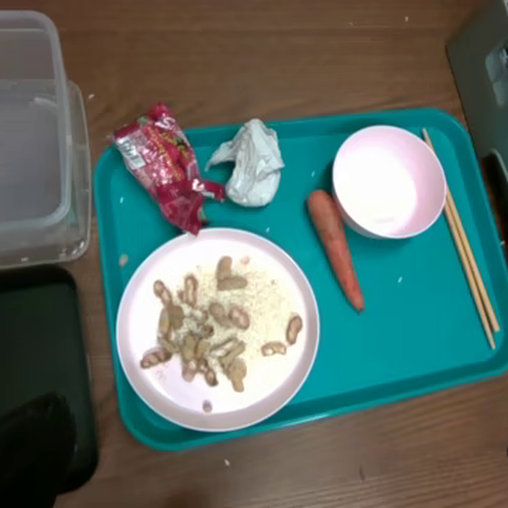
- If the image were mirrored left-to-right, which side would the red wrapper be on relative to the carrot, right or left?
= right
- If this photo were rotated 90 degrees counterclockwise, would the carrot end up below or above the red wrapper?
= above
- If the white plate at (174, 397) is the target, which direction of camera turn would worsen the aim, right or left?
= right
